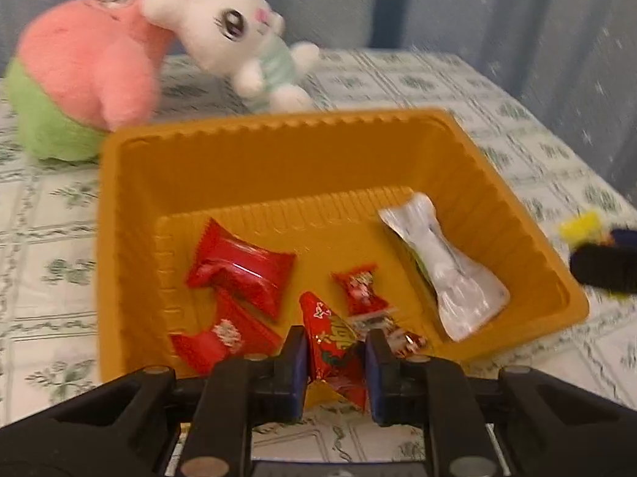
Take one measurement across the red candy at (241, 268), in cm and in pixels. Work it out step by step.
True size: about 6.0 cm
Opposite edges: (196, 251), (285, 286)
Apparent size = sqrt((285 - 196)^2 + (286 - 251)^2) = 96 px
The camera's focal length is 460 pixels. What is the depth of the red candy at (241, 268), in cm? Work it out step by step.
Depth = focal length * true size / apparent size = 460 * 6.0 / 96 = 28.8 cm
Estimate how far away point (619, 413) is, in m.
0.068
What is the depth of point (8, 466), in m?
0.049
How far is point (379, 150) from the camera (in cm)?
36.6
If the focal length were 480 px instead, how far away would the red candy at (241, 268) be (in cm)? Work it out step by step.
Depth = focal length * true size / apparent size = 480 * 6.0 / 96 = 30.0 cm
